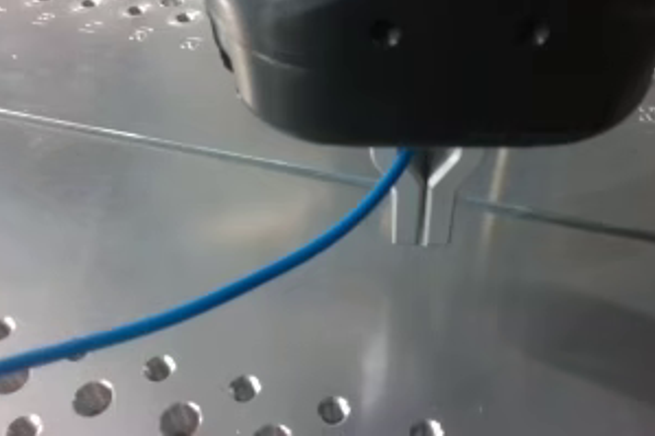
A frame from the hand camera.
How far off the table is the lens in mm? 132 millimetres
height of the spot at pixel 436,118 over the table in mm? 78 millimetres
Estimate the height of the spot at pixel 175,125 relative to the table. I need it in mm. 0 millimetres
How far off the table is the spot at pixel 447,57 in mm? 88 millimetres
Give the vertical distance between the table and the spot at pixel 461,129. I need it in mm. 76 millimetres
